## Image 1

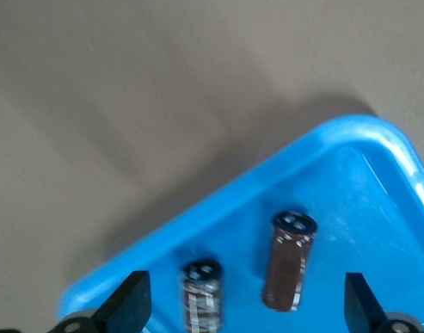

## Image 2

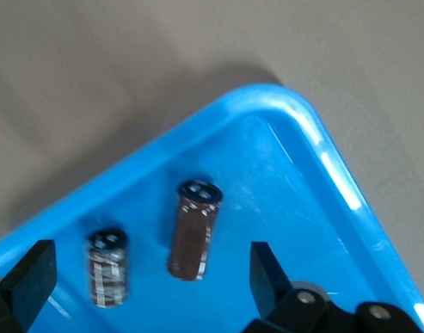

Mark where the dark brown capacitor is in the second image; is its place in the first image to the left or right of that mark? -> right
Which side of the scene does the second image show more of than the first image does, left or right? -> right
